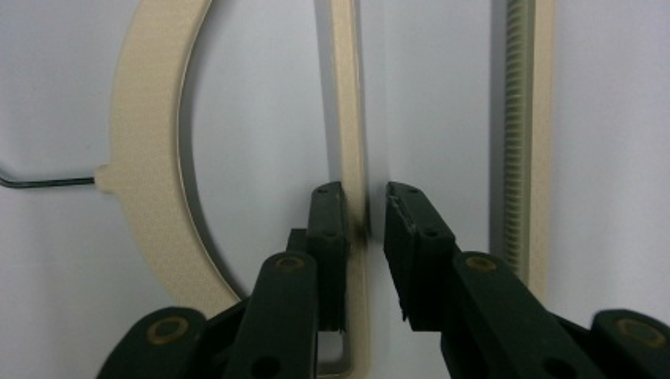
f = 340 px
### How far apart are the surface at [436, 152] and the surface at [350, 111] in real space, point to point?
1.2in.

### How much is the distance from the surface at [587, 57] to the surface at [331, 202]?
3.6in.

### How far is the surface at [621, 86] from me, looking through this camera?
4.1in.

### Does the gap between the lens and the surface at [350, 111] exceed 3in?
Yes.

